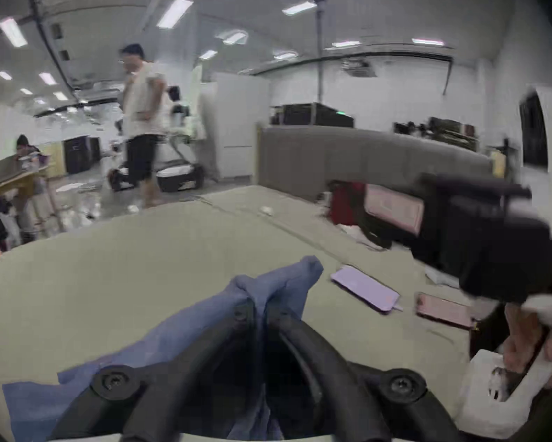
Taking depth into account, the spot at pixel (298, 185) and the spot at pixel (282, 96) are 703.9cm apart.
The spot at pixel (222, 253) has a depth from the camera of 51.4cm.
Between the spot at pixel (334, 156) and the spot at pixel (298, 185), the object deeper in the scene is the spot at pixel (298, 185).
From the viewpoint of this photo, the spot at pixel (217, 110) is 257.1cm away.
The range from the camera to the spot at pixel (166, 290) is 36.4cm.
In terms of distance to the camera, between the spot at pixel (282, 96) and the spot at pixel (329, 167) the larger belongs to the spot at pixel (282, 96).
